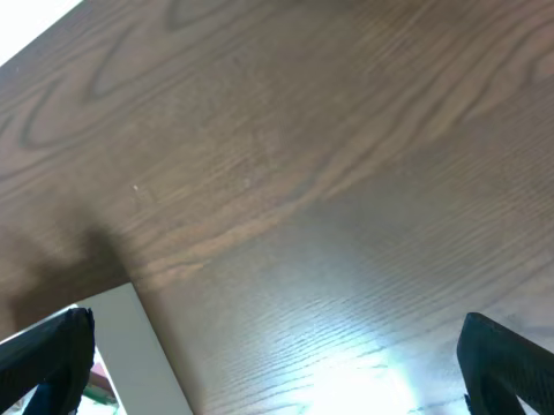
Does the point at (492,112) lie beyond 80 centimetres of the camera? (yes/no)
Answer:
no
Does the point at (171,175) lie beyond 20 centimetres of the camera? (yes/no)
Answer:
yes
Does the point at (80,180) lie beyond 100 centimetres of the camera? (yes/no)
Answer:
no
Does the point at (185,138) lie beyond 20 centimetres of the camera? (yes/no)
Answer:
yes
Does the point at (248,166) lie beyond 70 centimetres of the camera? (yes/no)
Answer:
no
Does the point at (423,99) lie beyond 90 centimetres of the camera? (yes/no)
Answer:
no
